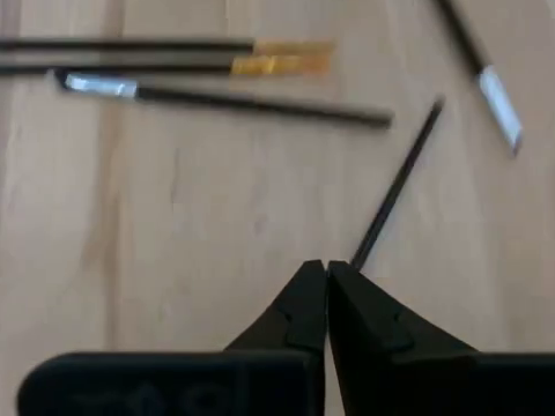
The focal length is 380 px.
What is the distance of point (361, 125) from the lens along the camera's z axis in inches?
5.58

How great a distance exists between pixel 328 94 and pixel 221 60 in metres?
0.046

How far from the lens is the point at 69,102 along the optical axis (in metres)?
0.152

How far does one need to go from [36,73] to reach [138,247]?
0.291 feet

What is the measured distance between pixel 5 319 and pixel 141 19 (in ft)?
0.419

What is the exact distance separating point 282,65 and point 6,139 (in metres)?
0.113

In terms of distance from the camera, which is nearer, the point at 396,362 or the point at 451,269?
the point at 396,362

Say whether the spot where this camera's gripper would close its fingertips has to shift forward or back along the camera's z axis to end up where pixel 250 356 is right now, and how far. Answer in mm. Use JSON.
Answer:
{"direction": "back", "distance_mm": 73}

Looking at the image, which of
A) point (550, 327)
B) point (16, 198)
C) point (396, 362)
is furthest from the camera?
point (16, 198)

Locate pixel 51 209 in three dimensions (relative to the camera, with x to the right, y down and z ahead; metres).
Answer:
(-0.083, 0.001, 0.140)

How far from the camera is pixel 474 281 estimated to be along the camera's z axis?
0.408 ft

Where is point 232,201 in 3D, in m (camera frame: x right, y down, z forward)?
(-0.016, -0.002, 0.136)

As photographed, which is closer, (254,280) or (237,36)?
(254,280)

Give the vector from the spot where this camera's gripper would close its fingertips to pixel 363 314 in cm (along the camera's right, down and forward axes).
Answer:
(0.3, 0.2, -3.8)

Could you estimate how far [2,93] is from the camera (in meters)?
0.154

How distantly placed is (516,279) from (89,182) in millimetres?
156

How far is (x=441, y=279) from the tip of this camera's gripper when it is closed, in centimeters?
4.6

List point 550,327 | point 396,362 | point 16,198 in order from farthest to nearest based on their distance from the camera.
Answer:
1. point 16,198
2. point 550,327
3. point 396,362

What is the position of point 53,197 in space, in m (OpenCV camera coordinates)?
(-0.083, -0.004, 0.141)

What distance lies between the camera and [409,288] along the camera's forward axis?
125mm

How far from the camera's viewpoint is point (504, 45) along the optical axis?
148 millimetres

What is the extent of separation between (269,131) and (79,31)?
0.095 m

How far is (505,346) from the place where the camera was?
0.119 metres

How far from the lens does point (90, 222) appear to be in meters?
0.137

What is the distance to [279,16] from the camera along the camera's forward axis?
0.515ft

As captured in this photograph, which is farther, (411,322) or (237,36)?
(237,36)

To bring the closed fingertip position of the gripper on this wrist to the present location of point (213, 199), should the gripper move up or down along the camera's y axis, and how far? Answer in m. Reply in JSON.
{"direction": "up", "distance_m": 0.022}
